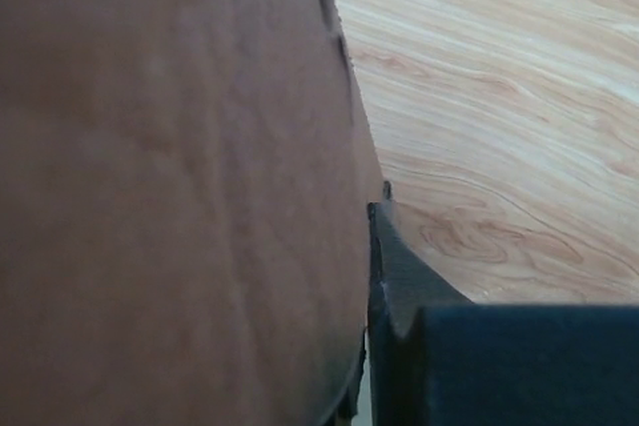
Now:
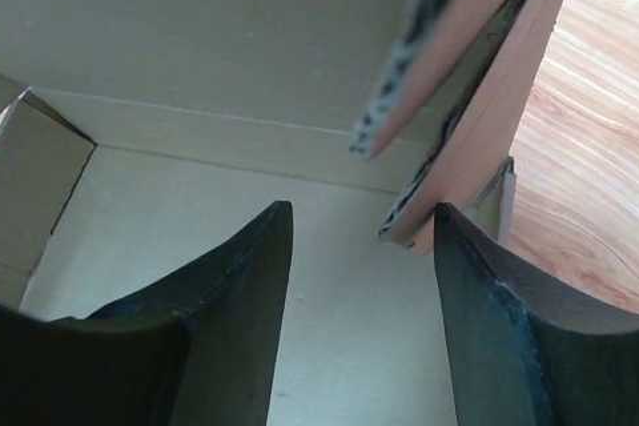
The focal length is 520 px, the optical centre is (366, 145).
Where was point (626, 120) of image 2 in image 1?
[489, 67]
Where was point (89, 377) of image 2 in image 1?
on the gripper
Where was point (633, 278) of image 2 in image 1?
[524, 216]
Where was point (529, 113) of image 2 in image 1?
[398, 83]
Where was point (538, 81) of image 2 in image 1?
[400, 49]
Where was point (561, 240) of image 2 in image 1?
[452, 197]
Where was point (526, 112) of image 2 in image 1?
[395, 82]
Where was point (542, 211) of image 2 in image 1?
[429, 174]
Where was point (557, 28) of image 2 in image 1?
out of view
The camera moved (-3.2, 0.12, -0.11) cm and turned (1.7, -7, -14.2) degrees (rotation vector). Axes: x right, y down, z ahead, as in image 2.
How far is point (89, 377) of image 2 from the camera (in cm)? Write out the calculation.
Match in image 1: it moves with the camera, so can't triangulate
Depth ≈ 5.0 cm
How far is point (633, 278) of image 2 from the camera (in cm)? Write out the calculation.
Match in image 1: (524, 216)
Lens distortion: small
Corrected for the turn = (524, 216) rotated by (-1.7, 7, 14.2) degrees = (571, 282)
Shift in x = 571 − 633 = -62 px
Pixels from centre = 571 − 366 = 205 px
Depth = (focal length × move right − pixels from centre × move ahead) ÷ shift = (520 × (-3.2) − 205 × (-0.11)) ÷ (-62) = (-1664 − (-22.55)) ÷ (-62) = -1641.45 ÷ (-62) = 26.5 cm
